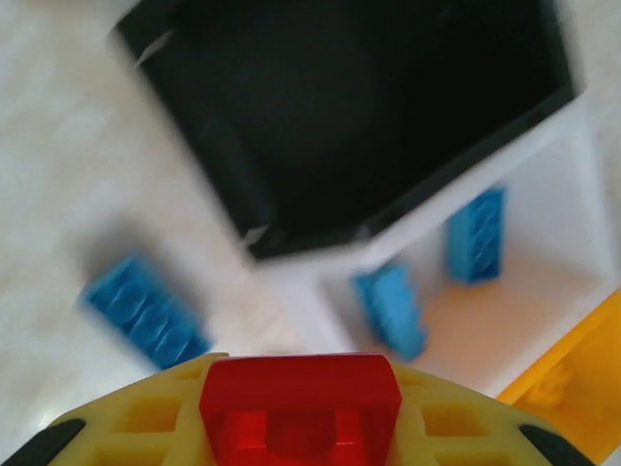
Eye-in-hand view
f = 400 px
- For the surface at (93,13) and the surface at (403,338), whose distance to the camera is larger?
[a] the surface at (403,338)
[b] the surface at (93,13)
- a
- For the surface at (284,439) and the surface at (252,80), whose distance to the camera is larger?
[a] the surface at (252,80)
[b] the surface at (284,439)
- a
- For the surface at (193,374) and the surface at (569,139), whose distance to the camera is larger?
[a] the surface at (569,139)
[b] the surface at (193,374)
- a
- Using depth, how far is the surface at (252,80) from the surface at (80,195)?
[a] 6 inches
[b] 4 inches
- b
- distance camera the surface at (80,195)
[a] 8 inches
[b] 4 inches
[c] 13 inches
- a
